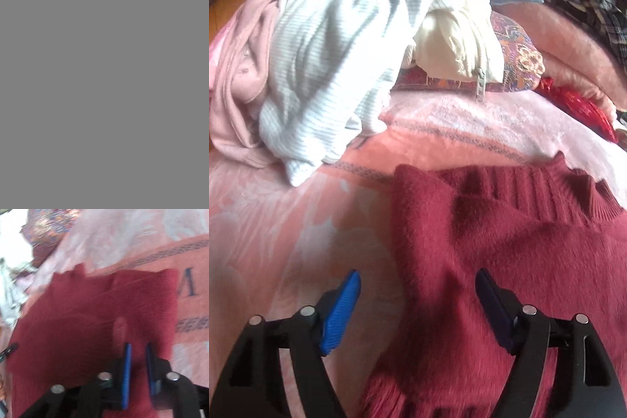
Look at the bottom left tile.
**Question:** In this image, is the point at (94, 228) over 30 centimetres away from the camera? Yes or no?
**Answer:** Yes

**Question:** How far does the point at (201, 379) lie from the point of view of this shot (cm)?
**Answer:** The camera is 11.0 centimetres from the point at (201, 379).

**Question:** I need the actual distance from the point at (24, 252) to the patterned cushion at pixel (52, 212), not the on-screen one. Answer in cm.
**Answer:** Approximately 15.4 centimetres.

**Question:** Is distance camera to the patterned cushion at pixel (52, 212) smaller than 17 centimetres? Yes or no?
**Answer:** No

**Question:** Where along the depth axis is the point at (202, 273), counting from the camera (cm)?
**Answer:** Somewhere near 14.5 centimetres.

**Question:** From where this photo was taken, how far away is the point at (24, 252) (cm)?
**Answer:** The camera is 41.4 centimetres from the point at (24, 252).

